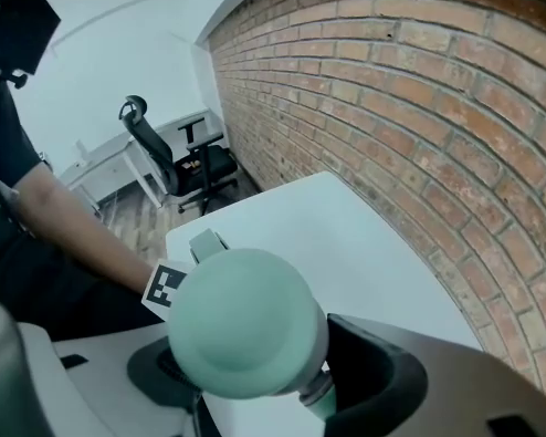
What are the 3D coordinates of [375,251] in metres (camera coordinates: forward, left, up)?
(0.380, -0.261, -0.081)

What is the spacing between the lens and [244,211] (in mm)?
495

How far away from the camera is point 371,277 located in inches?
13.32

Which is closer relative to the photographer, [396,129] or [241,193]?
[396,129]

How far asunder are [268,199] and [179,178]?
92.2 cm

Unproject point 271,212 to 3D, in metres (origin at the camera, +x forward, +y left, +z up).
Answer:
(0.484, 0.005, 0.016)

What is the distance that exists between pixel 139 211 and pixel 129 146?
0.77 m

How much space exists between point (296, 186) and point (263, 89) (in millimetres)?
641

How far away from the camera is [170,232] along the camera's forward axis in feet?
1.51

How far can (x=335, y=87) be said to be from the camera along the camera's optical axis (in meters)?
0.41

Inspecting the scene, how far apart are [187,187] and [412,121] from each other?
1281 millimetres

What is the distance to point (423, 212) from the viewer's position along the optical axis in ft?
1.04

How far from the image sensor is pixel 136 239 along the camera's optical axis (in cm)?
138.9

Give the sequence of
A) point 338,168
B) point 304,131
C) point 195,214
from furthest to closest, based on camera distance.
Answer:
point 195,214, point 304,131, point 338,168

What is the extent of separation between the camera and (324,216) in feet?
1.52

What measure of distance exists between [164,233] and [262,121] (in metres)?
1.29

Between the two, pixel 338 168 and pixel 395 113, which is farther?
pixel 338 168

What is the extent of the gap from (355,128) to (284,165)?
0.53m

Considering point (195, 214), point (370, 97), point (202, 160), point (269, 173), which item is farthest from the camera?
point (195, 214)

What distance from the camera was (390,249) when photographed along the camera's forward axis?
37.9 centimetres

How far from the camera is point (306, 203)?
50.1 cm

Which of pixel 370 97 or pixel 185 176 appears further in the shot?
pixel 185 176

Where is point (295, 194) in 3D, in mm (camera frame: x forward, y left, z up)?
(530, -72, 78)
